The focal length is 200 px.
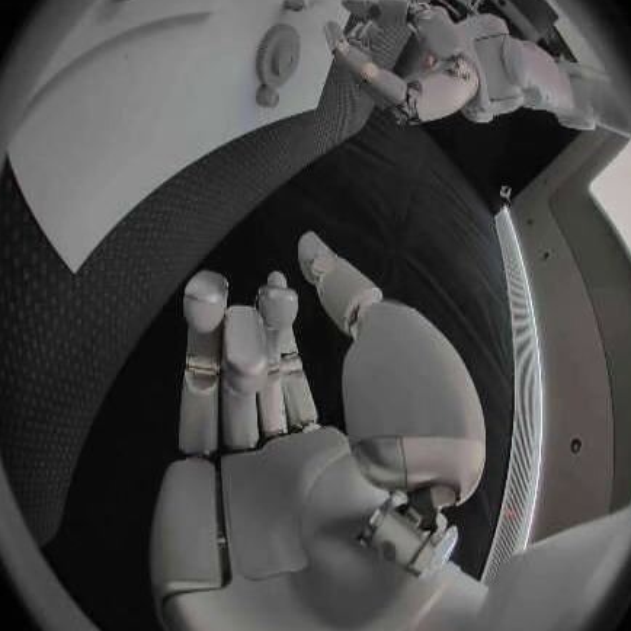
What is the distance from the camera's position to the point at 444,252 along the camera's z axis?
108.3 cm

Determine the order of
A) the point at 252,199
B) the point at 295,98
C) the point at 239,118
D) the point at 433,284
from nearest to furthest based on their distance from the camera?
1. the point at 239,118
2. the point at 295,98
3. the point at 252,199
4. the point at 433,284

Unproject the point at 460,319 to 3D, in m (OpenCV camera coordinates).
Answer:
(0.863, 0.017, 0.967)

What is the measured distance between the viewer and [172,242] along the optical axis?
18.7 centimetres

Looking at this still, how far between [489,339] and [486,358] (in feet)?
0.45

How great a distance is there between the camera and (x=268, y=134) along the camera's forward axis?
9.01 inches

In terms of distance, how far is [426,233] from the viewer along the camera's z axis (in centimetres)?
107.7

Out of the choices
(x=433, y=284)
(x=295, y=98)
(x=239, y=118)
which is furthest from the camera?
(x=433, y=284)

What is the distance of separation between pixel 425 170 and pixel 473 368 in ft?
4.24

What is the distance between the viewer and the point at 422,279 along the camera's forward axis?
3.128ft

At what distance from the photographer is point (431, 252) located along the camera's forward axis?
1039 millimetres

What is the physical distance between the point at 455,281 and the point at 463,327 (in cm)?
25.0

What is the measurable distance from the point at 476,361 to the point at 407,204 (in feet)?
3.00

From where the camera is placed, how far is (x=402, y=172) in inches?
47.22

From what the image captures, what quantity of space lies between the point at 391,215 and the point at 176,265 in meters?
1.12

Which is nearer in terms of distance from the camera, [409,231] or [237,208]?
[237,208]

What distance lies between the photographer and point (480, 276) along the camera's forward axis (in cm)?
116.1

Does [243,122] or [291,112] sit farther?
[291,112]

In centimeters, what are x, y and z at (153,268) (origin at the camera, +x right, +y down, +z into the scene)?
(-18.9, -4.4, 17.8)

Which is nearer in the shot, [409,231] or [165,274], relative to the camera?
[165,274]

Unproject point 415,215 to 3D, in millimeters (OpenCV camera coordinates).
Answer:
(642, -519, 1094)

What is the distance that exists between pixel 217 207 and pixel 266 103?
0.410 ft

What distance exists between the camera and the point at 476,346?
95.6cm
